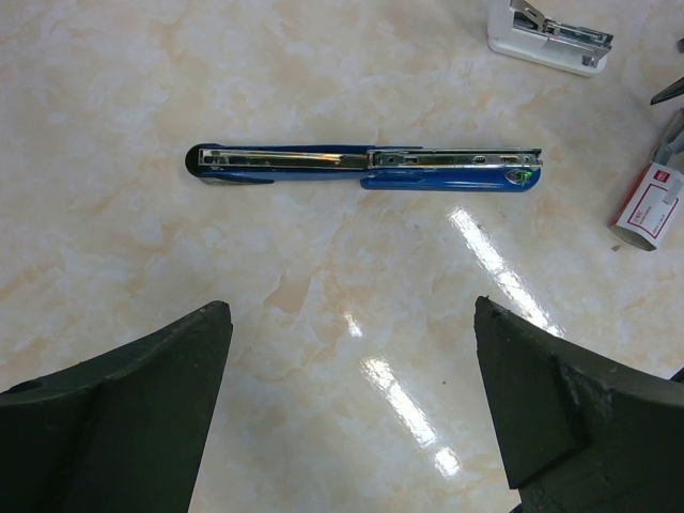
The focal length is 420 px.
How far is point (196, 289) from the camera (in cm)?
33.5
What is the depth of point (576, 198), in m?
0.360
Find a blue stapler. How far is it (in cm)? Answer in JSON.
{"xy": [409, 168], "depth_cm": 32.8}
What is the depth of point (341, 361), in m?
0.334
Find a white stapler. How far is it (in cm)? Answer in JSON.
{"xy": [521, 32], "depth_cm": 34.5}
